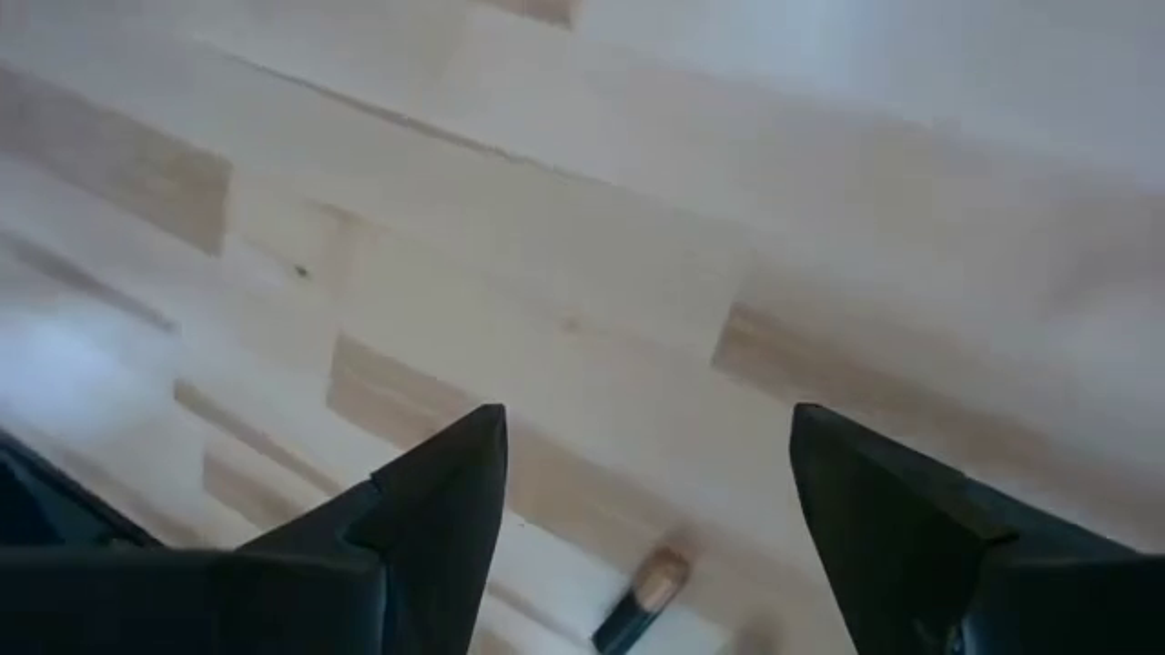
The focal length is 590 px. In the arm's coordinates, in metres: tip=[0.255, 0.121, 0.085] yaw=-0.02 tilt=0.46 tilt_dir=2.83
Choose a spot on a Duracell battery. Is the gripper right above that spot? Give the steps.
Duracell battery: pixel (661, 575)
Going straight down, the gripper lands at: (744, 330)
Error right in the picture ≈ -0.023 m
Error up in the picture ≈ -0.095 m
Picture right, in the arm's axes = (cos(yaw), sin(yaw)) = (cos(-0.02), sin(-0.02)) = (1.000, -0.020)
Picture up, in the arm's axes = (-sin(yaw), cos(yaw)) = (0.020, 1.000)
Move = error right × picture right + error up × picture up = -0.023 × (1.000, -0.020) + (-0.095) × (0.020, 1.000) = (-0.025, -0.095) m
Goal = tip + move = (0.255, 0.121) + (-0.025, -0.095) = (0.230, 0.026) m
Length of the move = √((-0.025)² + (-0.095)²) = 0.098 m
Lined up (within 0.02 m)? 0.098 ≥ 0.02, so no
